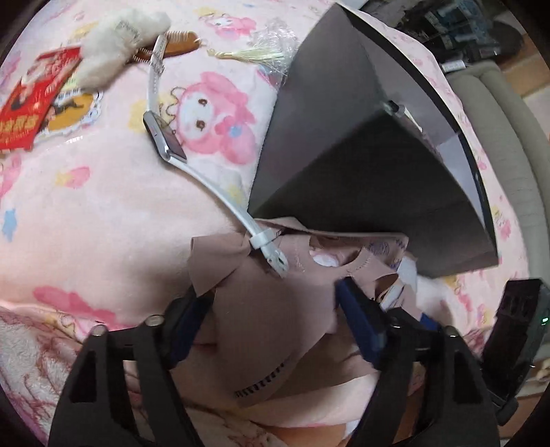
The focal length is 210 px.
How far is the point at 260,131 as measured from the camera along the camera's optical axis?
15.4cm

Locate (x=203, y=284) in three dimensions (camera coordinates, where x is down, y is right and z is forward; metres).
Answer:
(0.029, -0.034, 0.094)

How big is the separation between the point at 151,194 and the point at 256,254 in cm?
6.9

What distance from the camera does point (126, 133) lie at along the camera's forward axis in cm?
10.7

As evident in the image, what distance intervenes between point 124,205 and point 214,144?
72 millimetres

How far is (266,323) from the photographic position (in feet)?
0.311

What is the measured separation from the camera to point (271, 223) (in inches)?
4.83

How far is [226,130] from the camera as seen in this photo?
141 mm

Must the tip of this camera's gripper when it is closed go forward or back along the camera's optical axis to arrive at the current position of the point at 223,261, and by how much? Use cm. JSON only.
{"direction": "back", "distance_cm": 2.7}

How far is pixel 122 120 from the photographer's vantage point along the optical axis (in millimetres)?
108

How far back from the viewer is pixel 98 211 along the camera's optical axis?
87mm

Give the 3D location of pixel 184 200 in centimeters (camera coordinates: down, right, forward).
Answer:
(-1.3, -5.1, 11.3)

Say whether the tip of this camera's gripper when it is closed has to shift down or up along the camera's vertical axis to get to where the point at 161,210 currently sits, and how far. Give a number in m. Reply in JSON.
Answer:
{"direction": "up", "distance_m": 0.042}

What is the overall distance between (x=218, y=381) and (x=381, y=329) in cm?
9.5

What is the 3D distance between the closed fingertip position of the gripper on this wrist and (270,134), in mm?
100

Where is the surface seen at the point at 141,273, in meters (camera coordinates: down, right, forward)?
(0.027, -0.071, 0.095)

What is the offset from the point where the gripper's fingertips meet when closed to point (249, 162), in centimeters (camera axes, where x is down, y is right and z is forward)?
(-7.8, -1.7, 1.2)

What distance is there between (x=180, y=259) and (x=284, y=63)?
0.733ft

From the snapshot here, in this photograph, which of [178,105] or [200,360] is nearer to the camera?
[200,360]

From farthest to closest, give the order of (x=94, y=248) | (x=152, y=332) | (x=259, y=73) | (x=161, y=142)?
(x=259, y=73)
(x=161, y=142)
(x=94, y=248)
(x=152, y=332)

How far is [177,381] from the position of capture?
86 millimetres

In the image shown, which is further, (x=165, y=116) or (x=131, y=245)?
(x=165, y=116)

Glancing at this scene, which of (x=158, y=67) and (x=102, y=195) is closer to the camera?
(x=102, y=195)

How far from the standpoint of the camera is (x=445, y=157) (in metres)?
0.262

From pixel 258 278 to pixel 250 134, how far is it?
4.16 inches

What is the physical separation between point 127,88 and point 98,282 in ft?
0.481

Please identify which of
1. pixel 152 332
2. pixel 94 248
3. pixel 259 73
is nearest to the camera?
pixel 152 332
